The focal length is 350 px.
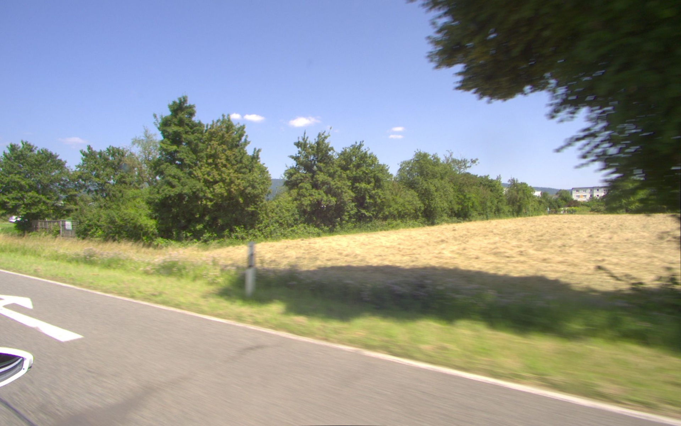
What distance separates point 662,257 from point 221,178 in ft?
92.4

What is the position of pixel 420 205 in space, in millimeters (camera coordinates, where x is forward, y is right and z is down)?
(52393, 11933, -2022)

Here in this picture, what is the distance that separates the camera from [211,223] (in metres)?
28.5

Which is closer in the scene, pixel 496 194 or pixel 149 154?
pixel 149 154

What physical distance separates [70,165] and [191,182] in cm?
2281

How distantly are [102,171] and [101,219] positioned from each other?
15538 millimetres

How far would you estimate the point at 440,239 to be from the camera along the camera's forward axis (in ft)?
107

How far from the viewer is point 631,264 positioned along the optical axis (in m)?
17.7

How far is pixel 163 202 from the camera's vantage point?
25940 mm

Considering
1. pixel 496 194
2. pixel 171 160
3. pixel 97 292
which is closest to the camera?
pixel 97 292

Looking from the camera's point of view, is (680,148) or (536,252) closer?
(680,148)

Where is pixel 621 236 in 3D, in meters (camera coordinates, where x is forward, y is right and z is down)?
(32.90, 26.47, 1.59)

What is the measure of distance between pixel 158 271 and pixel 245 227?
2170 centimetres

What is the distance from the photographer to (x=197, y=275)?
914 centimetres

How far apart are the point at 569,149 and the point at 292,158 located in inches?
1347

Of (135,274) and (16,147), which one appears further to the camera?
(16,147)

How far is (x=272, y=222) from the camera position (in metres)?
33.5

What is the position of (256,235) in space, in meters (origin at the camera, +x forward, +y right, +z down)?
(31.55, -7.65, 1.37)

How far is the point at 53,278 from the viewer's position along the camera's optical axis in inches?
350

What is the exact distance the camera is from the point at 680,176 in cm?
642

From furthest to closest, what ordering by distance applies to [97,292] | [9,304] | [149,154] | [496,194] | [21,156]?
[496,194] > [21,156] > [149,154] > [97,292] > [9,304]

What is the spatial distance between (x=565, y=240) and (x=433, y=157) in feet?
91.7

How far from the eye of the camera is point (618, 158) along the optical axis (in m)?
6.38
